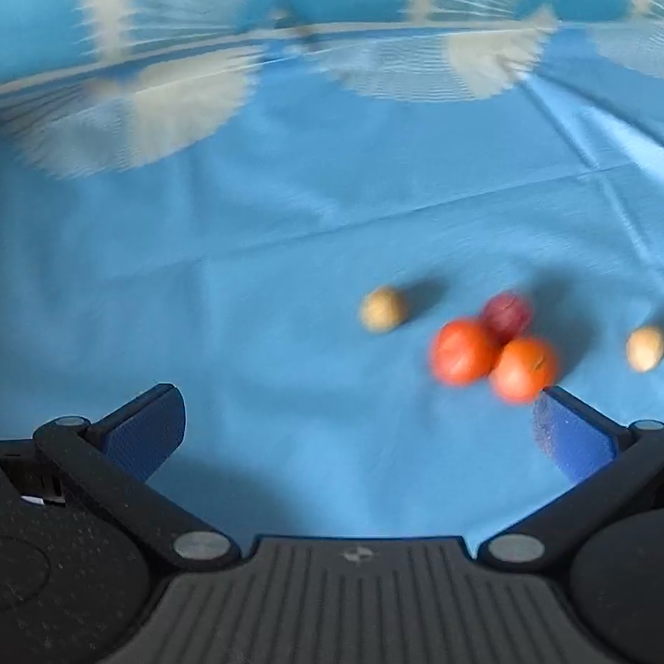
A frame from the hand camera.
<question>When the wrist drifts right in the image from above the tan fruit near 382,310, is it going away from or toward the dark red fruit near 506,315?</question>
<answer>toward</answer>
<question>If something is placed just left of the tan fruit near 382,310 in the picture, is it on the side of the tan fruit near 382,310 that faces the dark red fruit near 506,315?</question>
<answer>no</answer>
